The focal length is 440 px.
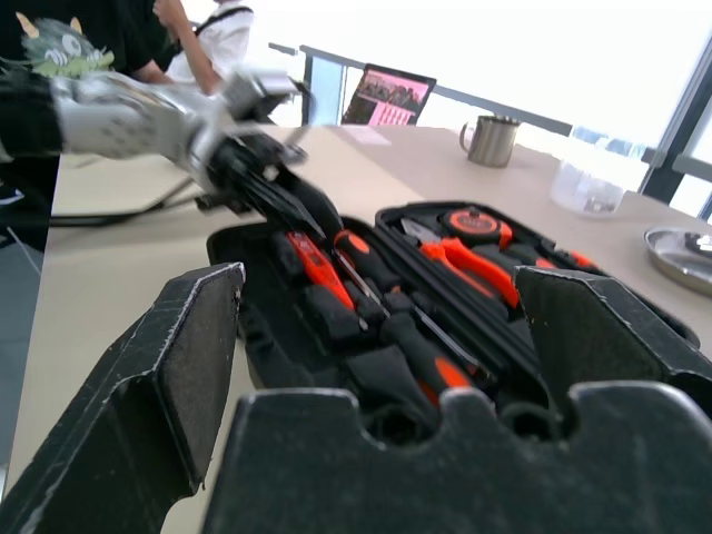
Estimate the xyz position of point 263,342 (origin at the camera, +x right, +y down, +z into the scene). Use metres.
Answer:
(-0.047, 0.043, 0.233)

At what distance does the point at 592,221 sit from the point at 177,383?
59.8 cm

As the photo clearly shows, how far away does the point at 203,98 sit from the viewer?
343mm

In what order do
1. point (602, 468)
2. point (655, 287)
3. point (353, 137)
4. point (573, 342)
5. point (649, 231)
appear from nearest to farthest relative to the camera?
point (602, 468) < point (573, 342) < point (655, 287) < point (649, 231) < point (353, 137)

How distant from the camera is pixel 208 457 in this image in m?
0.072

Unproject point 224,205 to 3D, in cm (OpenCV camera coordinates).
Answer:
(-10.2, -4.5, 34.9)

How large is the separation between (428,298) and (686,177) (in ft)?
2.639

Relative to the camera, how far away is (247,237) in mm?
336

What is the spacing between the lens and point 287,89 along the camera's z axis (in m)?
0.323

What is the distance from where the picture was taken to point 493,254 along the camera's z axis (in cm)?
36.8

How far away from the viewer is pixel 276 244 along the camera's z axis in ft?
1.095

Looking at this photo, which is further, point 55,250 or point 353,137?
point 353,137

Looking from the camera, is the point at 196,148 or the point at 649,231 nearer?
the point at 196,148

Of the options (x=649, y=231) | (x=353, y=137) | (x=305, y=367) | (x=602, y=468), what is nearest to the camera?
(x=602, y=468)

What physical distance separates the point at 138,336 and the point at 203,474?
25mm

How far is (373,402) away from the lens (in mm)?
224

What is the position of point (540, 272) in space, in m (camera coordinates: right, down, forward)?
(0.039, 0.002, 0.092)

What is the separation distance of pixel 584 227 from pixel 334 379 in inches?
16.94

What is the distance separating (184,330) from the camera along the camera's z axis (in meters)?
0.066

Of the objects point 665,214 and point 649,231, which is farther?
point 665,214

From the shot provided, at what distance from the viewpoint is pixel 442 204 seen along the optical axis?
0.445 meters

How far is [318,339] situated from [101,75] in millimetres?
266

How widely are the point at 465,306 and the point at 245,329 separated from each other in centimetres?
14.4
